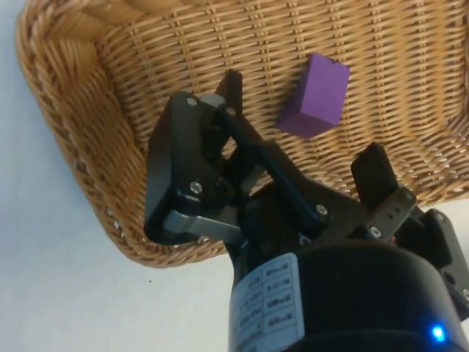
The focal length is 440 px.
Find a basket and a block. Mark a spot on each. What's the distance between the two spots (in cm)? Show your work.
Basket: at (103, 62), depth ≈ 29.6 cm
Block: at (313, 109), depth ≈ 30.0 cm
Gap across the image ≈ 14.2 cm
Depth gap = 30.0 - 29.6 = 0.4 cm
Total distance = √(gap across the image² + depth gap²) = √(14.2² + 0.4²) = 14.2 cm
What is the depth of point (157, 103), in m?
0.313
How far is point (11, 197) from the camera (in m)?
0.353
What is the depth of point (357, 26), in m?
0.299
